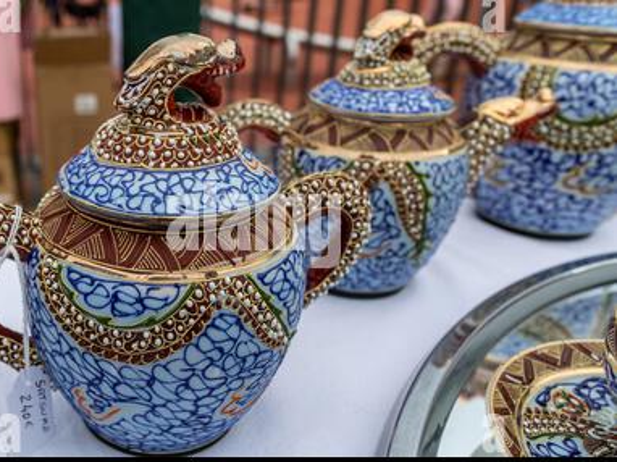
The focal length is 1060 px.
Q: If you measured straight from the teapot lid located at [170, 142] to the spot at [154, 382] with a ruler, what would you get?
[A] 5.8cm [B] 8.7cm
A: B
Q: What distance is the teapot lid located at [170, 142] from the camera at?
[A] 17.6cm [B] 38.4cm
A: B
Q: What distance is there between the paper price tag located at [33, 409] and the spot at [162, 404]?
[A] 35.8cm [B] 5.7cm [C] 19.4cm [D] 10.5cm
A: B
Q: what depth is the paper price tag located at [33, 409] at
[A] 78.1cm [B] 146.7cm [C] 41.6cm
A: C
